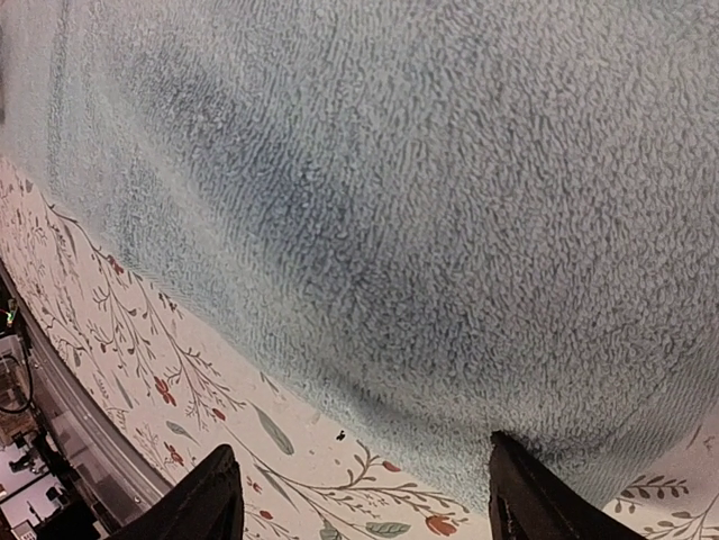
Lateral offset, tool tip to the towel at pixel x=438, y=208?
right 1.6 cm
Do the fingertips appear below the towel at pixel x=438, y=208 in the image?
yes
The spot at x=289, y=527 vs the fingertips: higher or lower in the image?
lower
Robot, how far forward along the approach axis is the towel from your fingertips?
1.8 cm
